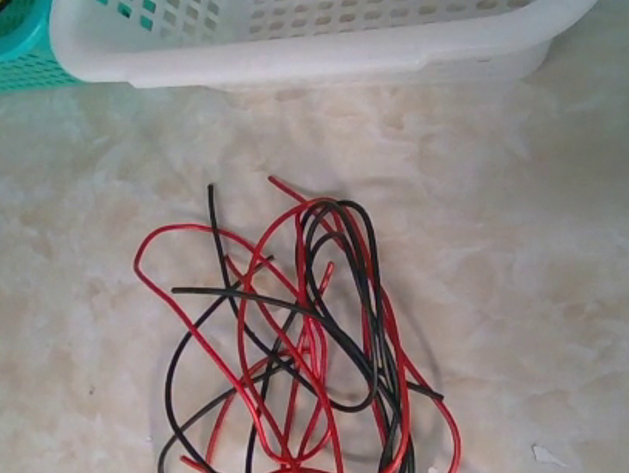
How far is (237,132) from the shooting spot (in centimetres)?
38.6

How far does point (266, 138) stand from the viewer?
14.77 inches

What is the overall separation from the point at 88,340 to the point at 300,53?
0.843ft

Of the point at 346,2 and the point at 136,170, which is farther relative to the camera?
the point at 136,170

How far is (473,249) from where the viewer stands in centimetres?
30.2

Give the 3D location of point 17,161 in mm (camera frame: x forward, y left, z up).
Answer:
(477, 228, 57)

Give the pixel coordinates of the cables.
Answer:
(299, 365)

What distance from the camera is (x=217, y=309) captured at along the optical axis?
0.363 m

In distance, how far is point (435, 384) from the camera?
0.967 ft

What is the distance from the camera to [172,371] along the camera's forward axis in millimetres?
360

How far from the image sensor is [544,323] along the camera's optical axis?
0.279 meters

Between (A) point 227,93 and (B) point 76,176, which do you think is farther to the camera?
(B) point 76,176

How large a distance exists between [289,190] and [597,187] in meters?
0.162

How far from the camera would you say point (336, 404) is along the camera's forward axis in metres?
0.307

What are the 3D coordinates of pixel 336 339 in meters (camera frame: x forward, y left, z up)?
(0.299, -0.011, -0.051)

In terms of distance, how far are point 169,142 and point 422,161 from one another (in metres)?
0.176

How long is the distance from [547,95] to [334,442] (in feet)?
0.661
